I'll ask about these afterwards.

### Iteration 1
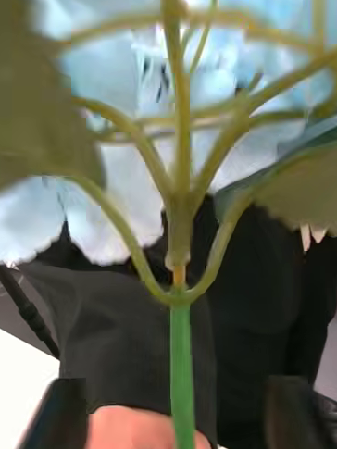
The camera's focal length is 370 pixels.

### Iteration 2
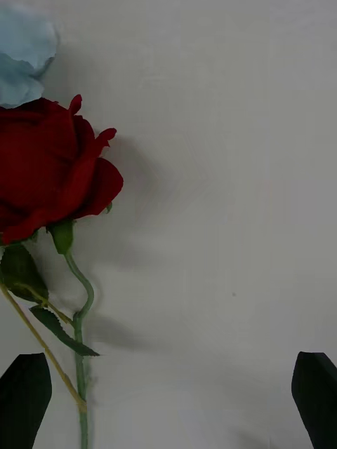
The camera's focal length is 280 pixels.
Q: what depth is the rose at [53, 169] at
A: Depth: 124 mm.
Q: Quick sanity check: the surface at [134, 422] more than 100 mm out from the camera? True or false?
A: true
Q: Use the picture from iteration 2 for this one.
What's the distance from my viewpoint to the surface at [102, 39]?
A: I'd say 161 mm.
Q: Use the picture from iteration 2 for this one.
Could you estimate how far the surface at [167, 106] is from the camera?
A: Close to 163 mm.
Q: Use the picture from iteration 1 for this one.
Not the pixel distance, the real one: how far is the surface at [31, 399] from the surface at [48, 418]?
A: 520 mm or so.
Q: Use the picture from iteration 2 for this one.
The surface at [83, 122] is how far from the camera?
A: Maybe 148 mm.
